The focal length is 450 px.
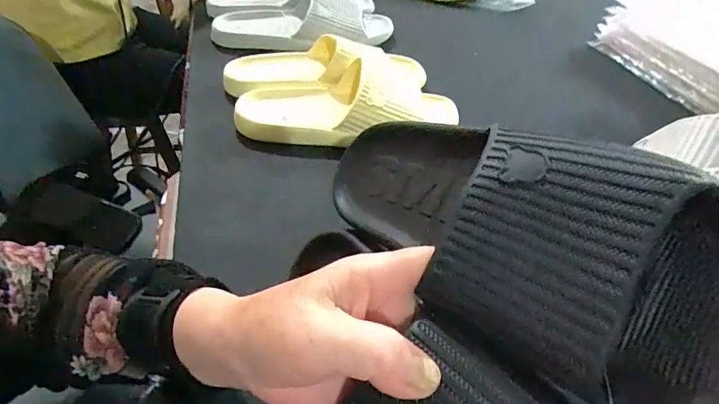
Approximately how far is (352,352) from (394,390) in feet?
0.076

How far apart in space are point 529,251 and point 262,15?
69.7 centimetres

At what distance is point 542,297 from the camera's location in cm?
18.1

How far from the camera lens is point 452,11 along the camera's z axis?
0.886m

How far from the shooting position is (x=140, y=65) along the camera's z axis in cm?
98.5

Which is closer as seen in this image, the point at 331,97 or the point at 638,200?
the point at 638,200

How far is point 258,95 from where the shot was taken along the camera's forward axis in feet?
1.783

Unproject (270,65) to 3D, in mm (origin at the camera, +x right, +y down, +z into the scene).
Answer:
(-122, -187, 616)

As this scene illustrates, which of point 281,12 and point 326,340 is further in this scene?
point 281,12

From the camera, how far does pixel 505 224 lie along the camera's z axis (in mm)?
194

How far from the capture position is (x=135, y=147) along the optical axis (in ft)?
3.930

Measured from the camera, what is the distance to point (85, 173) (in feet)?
2.859

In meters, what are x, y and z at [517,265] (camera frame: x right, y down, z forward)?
(0.066, 0.027, 0.187)

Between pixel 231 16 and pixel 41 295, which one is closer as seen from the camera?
pixel 41 295

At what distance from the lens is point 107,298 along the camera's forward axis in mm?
273

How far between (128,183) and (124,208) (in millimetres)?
80

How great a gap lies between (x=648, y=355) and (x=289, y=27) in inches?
27.62

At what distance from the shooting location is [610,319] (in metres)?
0.172

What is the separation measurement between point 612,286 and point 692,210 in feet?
0.131

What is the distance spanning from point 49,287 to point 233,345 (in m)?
0.183

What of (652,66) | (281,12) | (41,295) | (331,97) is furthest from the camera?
(281,12)

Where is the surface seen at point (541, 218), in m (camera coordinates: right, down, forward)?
(0.077, 0.007, 0.191)

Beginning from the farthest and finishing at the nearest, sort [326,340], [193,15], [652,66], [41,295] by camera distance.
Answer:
[193,15]
[652,66]
[41,295]
[326,340]
